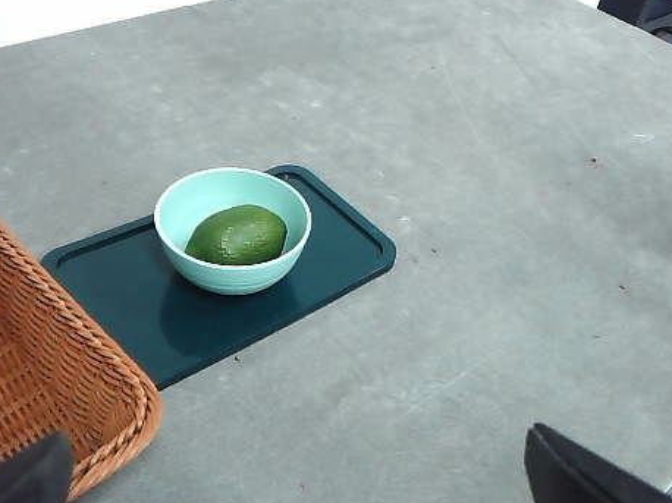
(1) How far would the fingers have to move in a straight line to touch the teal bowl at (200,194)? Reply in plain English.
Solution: Looks like 44.1 cm.
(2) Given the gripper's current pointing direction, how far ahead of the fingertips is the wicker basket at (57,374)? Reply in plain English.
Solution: Around 28.2 cm to go.
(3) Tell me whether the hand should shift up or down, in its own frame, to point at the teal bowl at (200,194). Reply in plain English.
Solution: In the tool frame, pointing straight at the teal bowl at (200,194) requires the gripper to move down.
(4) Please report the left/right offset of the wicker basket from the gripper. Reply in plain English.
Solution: For the wicker basket: 15.9 cm to the left.
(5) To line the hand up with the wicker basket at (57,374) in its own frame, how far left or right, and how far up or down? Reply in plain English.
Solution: You'd move 15.9 cm to the left and 13.5 cm down.
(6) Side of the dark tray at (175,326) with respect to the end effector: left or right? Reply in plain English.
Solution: The dark tray? left.
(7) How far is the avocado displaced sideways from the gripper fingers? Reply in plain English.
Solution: 4.6 cm to the left, roughly.
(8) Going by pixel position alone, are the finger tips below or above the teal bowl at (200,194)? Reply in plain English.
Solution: The finger tips appear below the teal bowl at (200,194) in the frame.
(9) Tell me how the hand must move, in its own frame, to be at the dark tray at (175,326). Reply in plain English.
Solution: The fingertips will meet the dark tray at (175,326) after a gripper-frame move of 9.6 cm to the left, 13.2 cm down and 35.2 cm forward.
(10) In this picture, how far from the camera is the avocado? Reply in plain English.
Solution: I'd estimate 50.7 cm.
